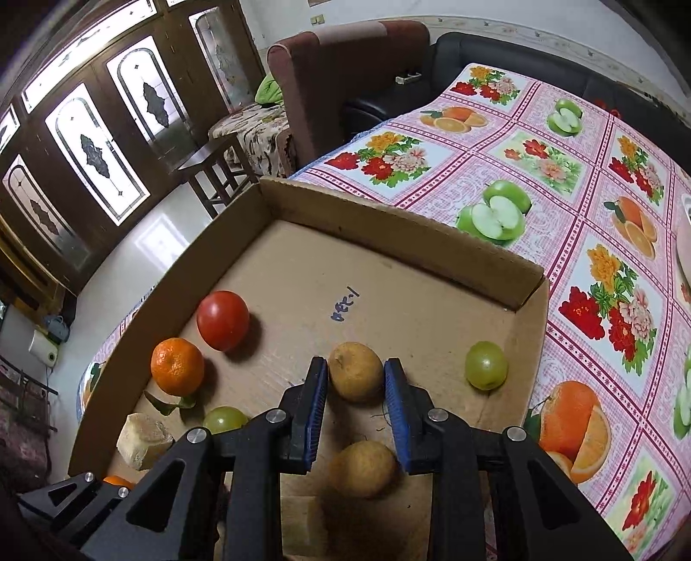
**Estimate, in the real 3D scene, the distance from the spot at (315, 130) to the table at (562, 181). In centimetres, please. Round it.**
Approx. 117 centimeters

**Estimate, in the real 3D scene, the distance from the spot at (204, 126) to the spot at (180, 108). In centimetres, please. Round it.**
Approx. 37 centimeters

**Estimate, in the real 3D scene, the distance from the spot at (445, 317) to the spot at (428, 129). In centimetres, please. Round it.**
Approx. 23 centimeters

